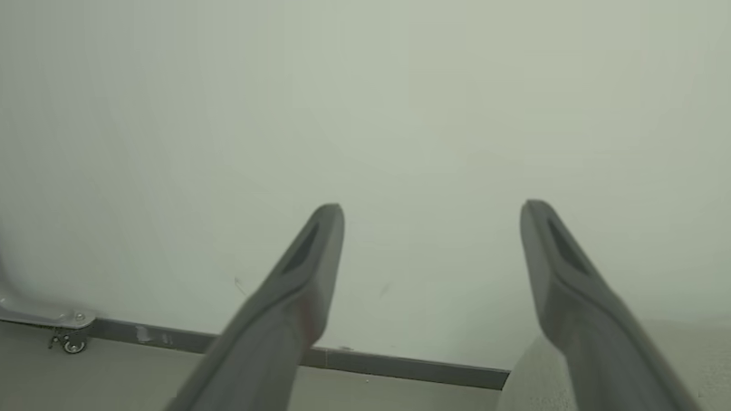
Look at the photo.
How far into the scene is the surface at (701, 100), counting from the camera?
Answer:
57.8 centimetres
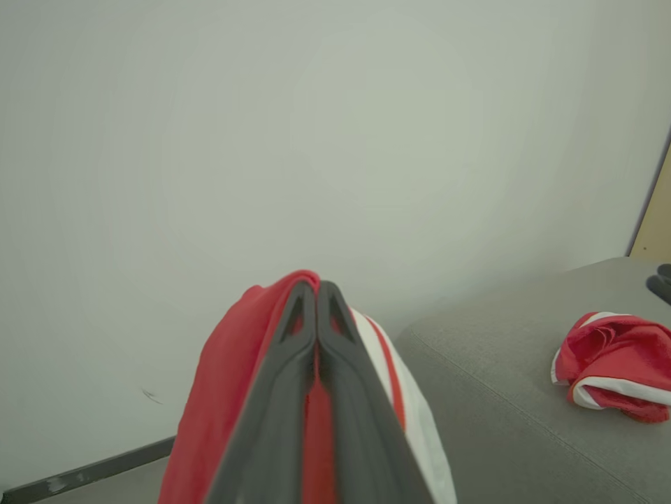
How far into the scene is the surface at (56, 344), counting from the camera?
Answer:
58.4 centimetres
